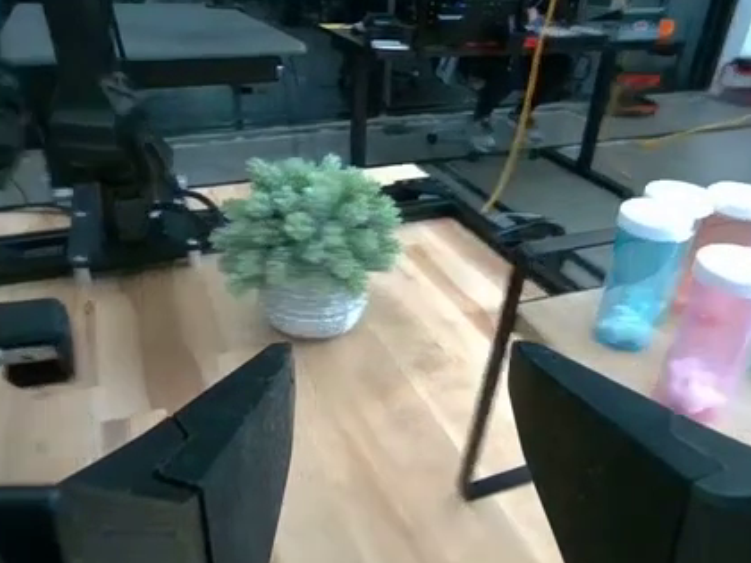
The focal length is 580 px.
**Question:** relative to the pink bottle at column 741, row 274, is the plant left or right in the picture?
**Answer:** Left.

**Question:** Suppose the gripper extends 20 inches forward. Do the fingertips end up short of the point level with the plant?
**Answer:** No.

**Question:** For the pink bottle to reach the plant, which depth direction relative to the camera is needed: farther or closer?
**Answer:** Farther.

